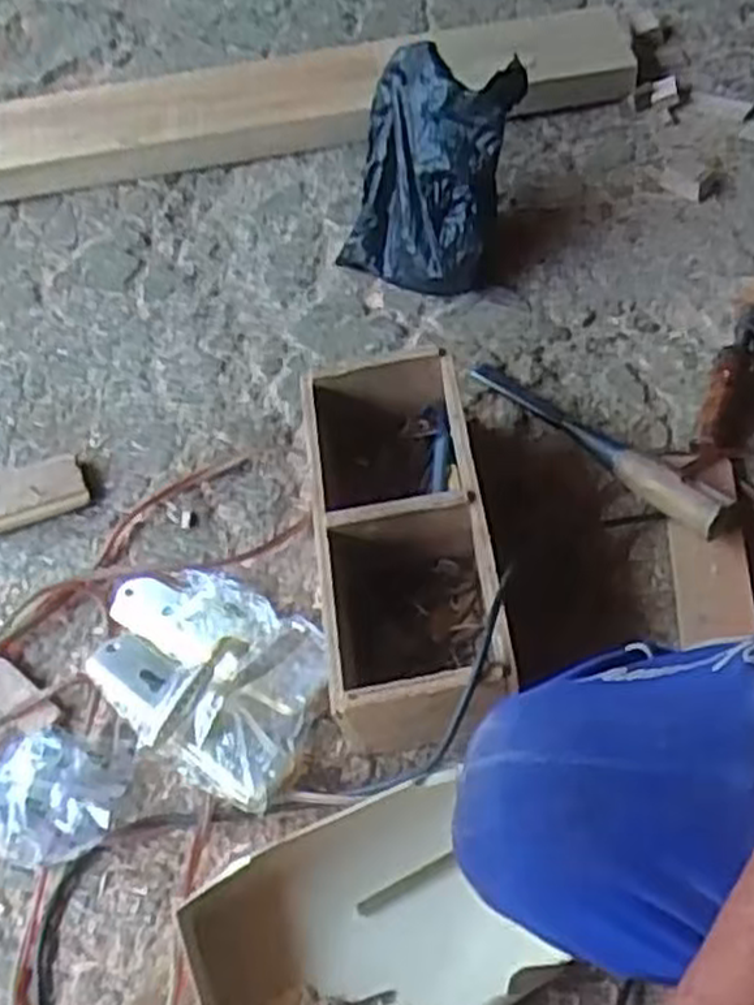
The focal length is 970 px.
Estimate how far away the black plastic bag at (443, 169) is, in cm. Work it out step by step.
Endpoints: (433, 42), (377, 278)
True size ≈ 23.4 cm
Size in pixels = √((433 - 377)² + (278 - 42)²) = 243 px
Depth = focal length · true size / size in pixels = 970 · 23.4 / 243 = 93.4 cm
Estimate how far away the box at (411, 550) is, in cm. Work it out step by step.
Endpoints: (388, 355), (427, 747)
True size ≈ 30.5 cm
Size in pixels = √((427 - 388)² + (747 - 355)²) = 394 px
Depth = focal length · true size / size in pixels = 970 · 30.5 / 394 = 75.1 cm
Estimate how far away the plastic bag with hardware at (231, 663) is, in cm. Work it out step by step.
Endpoints: (110, 599), (325, 705)
True size ≈ 18.2 cm
Size in pixels = √((325 - 110)² + (705 - 599)²) = 240 px
Depth = focal length · true size / size in pixels = 970 · 18.2 / 240 = 73.6 cm
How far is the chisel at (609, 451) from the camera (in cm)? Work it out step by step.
Endpoints: (470, 374), (729, 518)
True size ≈ 25.7 cm
Size in pixels = √((729 - 470)² + (518 - 374)²) = 296 px
Depth = focal length · true size / size in pixels = 970 · 25.7 / 296 = 84.2 cm
